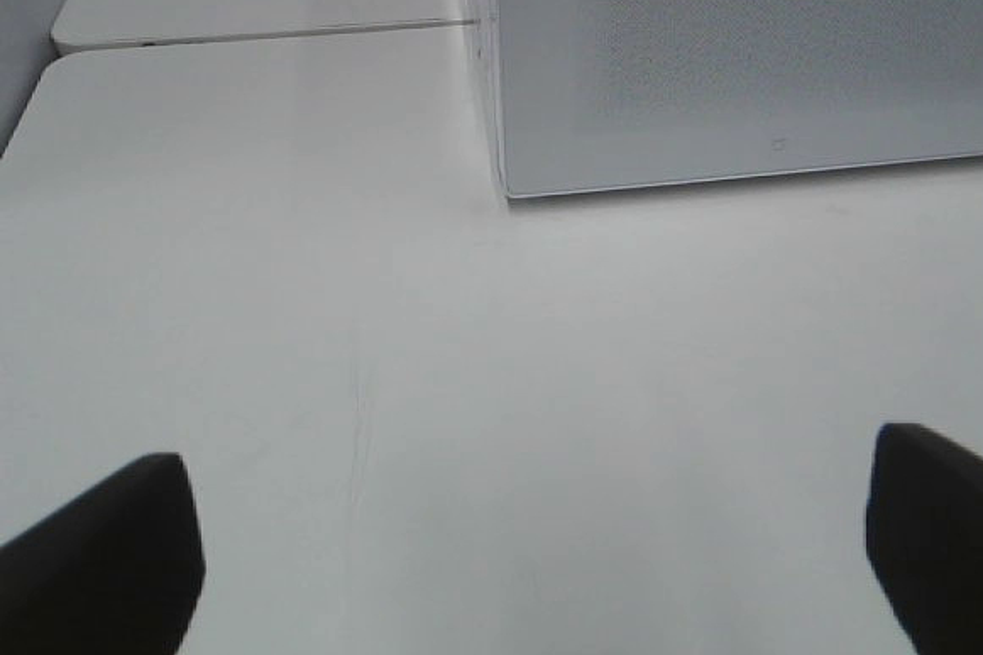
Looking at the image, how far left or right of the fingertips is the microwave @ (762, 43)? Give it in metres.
right 0.130 m
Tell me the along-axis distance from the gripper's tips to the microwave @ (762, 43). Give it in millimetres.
384 mm
